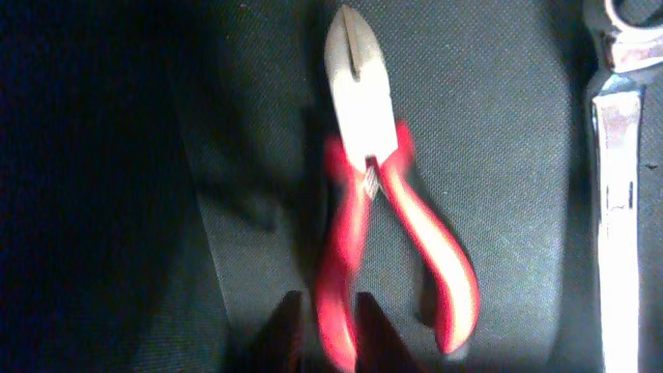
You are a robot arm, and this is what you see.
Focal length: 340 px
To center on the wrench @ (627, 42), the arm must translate right.
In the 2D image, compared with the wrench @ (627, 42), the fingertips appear lower.
